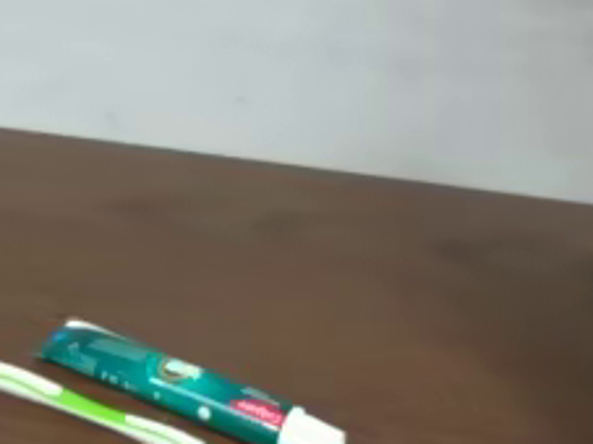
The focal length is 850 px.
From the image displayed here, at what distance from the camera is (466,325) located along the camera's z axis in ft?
1.566

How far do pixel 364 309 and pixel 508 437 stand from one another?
0.353 feet

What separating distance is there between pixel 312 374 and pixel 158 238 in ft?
0.462

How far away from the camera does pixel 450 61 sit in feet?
1.981

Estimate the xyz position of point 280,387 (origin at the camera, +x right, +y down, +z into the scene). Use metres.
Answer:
(-0.008, 0.077, 0.394)

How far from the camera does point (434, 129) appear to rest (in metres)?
0.624

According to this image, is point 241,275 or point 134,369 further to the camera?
point 241,275

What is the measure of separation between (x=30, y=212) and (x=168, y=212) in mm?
86

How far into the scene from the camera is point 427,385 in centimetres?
41.9

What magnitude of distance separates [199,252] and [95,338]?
124 millimetres

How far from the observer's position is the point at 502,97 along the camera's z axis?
0.618 meters

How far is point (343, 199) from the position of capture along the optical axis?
0.591 m

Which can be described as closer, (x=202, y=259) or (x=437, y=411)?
(x=437, y=411)

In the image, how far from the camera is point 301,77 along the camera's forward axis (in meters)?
0.600

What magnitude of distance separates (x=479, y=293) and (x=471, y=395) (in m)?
0.103

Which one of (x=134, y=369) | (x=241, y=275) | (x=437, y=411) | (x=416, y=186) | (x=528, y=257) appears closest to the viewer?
(x=134, y=369)

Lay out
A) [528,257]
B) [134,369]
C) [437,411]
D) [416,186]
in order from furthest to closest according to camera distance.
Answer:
[416,186] → [528,257] → [437,411] → [134,369]

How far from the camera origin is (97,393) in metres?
0.359

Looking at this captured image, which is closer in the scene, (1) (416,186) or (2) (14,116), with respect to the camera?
(2) (14,116)

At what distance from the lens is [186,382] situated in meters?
0.355

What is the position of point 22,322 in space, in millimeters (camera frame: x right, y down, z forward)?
(-134, 49, 399)

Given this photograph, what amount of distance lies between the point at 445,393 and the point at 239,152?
27.0cm

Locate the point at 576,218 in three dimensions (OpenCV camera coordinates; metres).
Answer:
(0.194, -0.001, 0.634)
